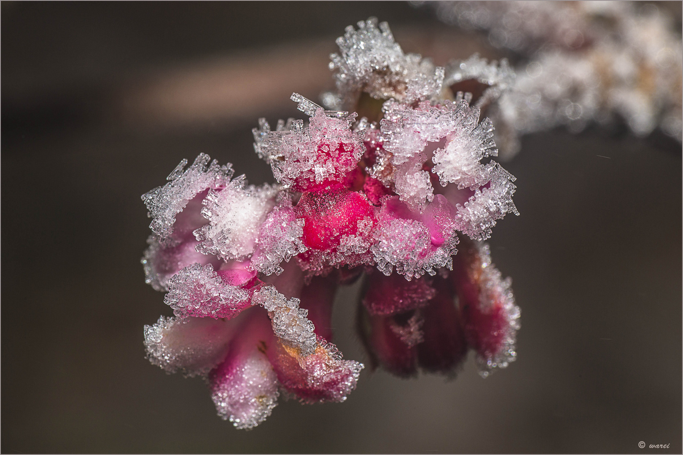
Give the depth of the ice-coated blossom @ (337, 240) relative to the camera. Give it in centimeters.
3.9 cm.

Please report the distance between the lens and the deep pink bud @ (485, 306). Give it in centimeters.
Roughly 4.6 cm.

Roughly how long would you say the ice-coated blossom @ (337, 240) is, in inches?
Roughly 1.1 in.

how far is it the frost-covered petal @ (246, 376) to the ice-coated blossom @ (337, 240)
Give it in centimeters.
Approximately 1.0 cm.

